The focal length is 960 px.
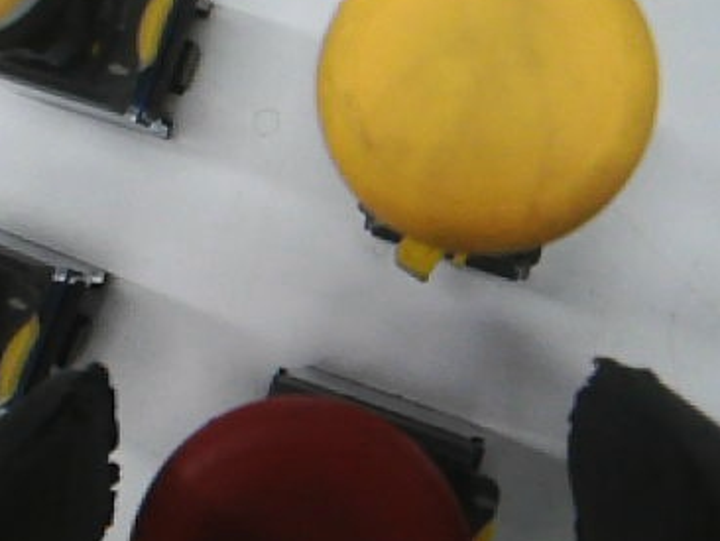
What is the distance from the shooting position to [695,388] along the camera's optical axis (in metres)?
0.175

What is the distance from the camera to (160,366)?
187 mm

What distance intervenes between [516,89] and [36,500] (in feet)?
0.219

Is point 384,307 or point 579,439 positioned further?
point 384,307

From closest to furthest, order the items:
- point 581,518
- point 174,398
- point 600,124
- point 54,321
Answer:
point 600,124 < point 581,518 < point 54,321 < point 174,398

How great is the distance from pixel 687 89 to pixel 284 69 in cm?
7.6

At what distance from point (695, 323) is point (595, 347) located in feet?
0.060

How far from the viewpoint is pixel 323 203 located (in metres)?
0.184

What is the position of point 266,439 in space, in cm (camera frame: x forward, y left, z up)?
(10.7, 1.0, -1.9)

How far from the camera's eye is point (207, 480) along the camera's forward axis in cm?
10.8

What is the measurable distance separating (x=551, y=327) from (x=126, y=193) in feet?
0.281

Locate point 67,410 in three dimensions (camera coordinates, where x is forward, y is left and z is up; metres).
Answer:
(0.111, 0.033, -0.016)

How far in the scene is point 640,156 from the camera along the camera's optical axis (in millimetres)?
108

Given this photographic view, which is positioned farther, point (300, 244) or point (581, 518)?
point (300, 244)

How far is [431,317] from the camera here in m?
0.181

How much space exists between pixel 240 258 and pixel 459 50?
89mm

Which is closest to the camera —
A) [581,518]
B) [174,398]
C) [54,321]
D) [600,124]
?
[600,124]

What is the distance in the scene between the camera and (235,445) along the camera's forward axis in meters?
0.108

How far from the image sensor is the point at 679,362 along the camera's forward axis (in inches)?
6.93

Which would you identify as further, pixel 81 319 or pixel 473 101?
pixel 81 319

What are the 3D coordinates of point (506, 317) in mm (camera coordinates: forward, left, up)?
(180, -27, -9)

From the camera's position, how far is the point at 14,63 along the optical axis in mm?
152

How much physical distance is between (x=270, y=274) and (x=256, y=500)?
8.2 cm
